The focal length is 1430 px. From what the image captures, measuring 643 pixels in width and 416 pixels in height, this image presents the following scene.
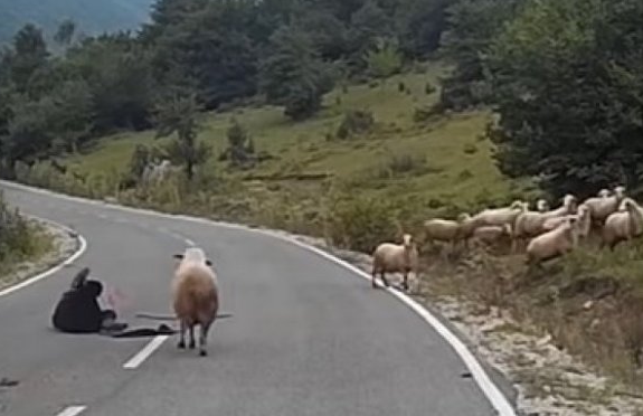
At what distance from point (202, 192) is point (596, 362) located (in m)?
49.1

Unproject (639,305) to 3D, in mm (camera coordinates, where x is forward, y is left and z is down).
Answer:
(19071, -4225, 1302)

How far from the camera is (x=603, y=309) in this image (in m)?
19.8

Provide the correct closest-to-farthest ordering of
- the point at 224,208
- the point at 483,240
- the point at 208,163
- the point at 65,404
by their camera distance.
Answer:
the point at 65,404 → the point at 483,240 → the point at 224,208 → the point at 208,163

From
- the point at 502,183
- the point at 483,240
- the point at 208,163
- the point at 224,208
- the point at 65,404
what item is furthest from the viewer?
the point at 208,163

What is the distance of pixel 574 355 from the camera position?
615 inches

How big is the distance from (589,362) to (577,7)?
2259cm

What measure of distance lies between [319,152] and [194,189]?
7391 mm

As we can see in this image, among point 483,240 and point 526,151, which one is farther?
point 526,151

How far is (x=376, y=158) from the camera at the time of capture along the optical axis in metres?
61.2

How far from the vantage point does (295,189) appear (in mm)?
58525

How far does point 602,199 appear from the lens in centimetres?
2693

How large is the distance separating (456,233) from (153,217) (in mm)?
29062

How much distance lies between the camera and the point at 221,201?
5883 centimetres

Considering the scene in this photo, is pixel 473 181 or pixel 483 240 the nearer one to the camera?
pixel 483 240

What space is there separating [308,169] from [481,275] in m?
37.3

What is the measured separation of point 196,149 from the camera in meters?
69.4

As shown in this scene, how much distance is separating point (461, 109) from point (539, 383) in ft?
201

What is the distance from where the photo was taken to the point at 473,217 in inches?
1224

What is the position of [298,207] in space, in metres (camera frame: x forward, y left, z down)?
(51.97, 0.85, -0.02)

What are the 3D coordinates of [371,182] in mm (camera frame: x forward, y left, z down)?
(55286, -1943, -972)

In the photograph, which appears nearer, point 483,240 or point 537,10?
point 483,240

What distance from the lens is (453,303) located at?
2203cm
